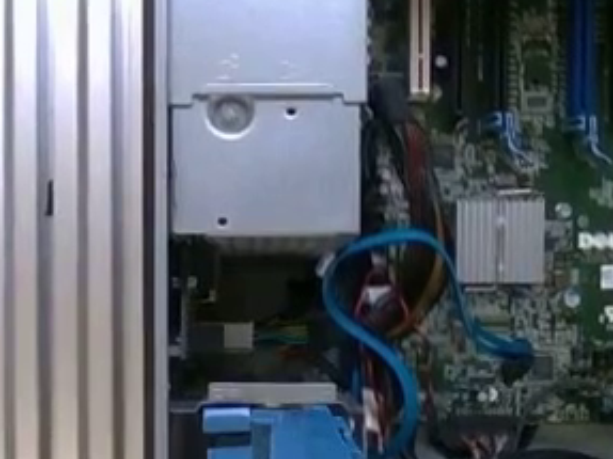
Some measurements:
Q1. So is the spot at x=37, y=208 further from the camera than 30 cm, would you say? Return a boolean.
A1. true

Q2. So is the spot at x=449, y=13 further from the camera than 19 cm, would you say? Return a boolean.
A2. true

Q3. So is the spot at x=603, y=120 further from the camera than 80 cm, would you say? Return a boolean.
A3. false

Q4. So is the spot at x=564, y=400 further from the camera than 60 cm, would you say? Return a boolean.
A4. false

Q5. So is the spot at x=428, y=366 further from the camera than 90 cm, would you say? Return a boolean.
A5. false

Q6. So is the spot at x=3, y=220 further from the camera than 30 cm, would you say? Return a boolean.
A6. true

